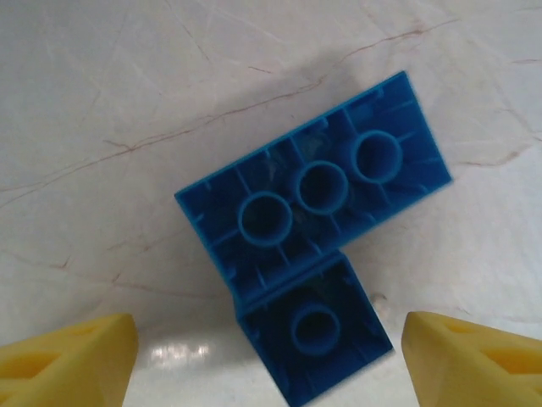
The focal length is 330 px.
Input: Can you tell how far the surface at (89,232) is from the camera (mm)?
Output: 96 mm
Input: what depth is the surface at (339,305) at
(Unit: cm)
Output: 9.0 cm
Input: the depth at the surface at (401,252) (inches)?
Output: 4.4 in
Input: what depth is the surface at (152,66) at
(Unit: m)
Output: 0.094 m
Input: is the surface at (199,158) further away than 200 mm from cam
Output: no
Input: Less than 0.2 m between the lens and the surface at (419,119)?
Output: yes
